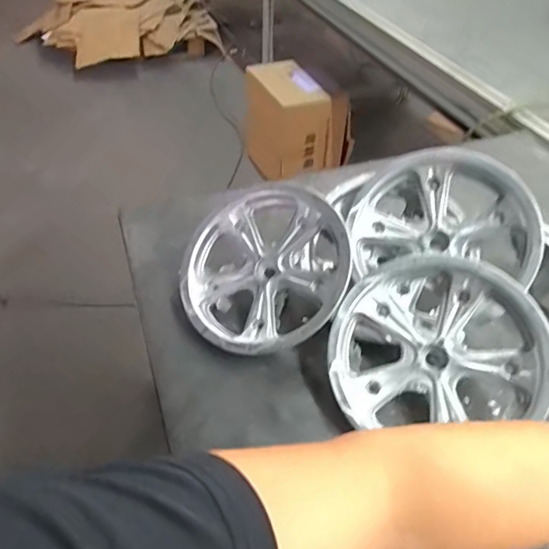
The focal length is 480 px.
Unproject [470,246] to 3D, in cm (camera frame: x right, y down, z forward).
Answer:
(23.5, -3.4, 58.1)

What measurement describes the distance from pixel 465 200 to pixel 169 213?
43.4 centimetres

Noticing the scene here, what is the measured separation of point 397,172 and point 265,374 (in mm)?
297

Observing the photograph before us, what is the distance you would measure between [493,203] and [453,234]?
5.9 cm

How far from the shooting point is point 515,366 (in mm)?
489

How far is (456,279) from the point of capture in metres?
0.52

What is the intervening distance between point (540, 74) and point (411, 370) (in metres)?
1.13

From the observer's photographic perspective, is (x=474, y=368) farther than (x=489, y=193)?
No

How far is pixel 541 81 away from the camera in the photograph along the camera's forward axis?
126.7 cm

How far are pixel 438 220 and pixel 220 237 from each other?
278 millimetres

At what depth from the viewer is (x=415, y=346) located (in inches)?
20.27

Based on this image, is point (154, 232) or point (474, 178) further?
point (154, 232)

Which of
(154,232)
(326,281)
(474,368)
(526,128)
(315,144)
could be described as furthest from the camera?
(315,144)

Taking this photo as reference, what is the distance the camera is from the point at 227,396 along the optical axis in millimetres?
539

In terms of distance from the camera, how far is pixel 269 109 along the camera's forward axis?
1.74 metres

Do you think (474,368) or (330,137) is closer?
(474,368)

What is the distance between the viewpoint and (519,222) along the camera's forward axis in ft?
1.81

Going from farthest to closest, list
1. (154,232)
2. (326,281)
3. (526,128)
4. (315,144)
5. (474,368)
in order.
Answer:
(315,144) > (526,128) > (154,232) > (326,281) > (474,368)

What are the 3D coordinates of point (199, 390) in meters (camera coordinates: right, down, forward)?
(-0.085, 0.132, 0.544)

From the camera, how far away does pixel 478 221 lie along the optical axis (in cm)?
57.8

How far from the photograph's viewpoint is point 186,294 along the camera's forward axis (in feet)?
1.95

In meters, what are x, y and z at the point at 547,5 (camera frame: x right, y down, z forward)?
(0.896, -0.884, 1.581)

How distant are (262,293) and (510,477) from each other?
0.36 m
